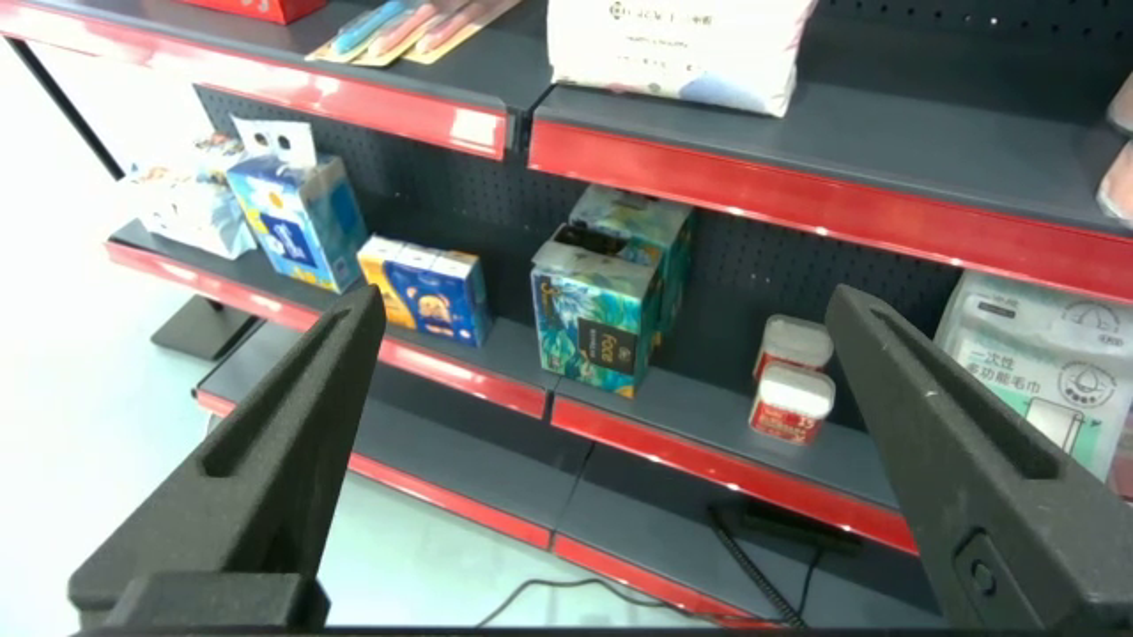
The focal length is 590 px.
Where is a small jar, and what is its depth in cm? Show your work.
Position in the image: (792, 406)
Edge pixels: (758, 393), (827, 414)
Size in the image = √((827 − 758)² + (414 − 393)²) = 72 px
Actual size ≈ 7.8 cm
Depth = focal length × actual size / size in the image = 590 × 7.8 / 72 = 63.9 cm
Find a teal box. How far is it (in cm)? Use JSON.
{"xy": [595, 291], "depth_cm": 61.9}
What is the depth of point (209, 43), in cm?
55.7
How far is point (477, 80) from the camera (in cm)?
49.3
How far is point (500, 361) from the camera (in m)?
0.766
